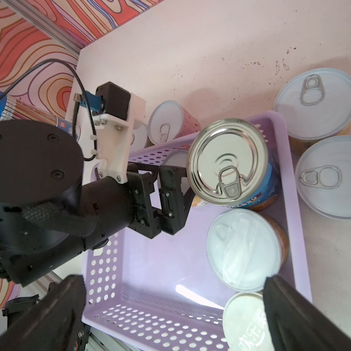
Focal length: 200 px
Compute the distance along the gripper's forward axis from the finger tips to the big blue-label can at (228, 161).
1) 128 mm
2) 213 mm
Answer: 1
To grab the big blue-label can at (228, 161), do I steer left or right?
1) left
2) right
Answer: 2
